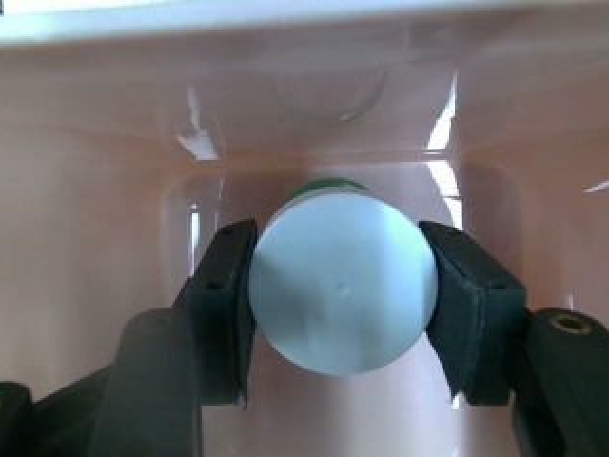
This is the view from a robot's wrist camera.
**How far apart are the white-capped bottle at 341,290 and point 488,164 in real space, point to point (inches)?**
4.2 in.

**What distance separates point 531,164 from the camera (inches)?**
6.0 in.

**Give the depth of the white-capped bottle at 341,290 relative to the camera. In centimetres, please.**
8.0 cm.

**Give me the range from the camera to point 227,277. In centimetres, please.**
7.6 cm.

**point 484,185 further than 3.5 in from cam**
Yes.

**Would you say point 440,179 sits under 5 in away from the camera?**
No.

